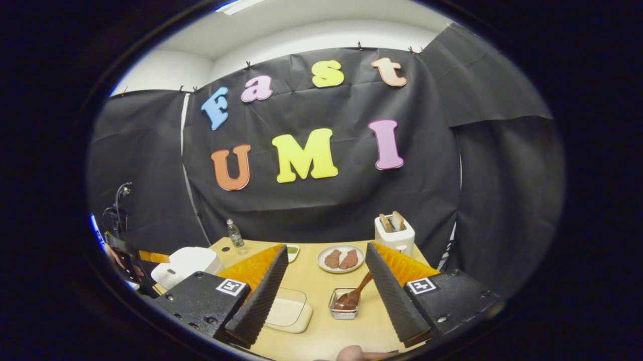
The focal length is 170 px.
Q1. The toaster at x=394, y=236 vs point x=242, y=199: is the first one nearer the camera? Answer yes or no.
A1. yes

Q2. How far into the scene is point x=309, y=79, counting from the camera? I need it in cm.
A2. Roughly 83.0 cm.

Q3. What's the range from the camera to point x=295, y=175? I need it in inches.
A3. It's roughly 35.9 in from the lens.

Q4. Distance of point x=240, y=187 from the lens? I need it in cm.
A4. The camera is 92.8 cm from point x=240, y=187.

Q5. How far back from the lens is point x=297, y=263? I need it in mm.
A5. About 635 mm from the camera.

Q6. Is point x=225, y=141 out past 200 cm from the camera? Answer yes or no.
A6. no

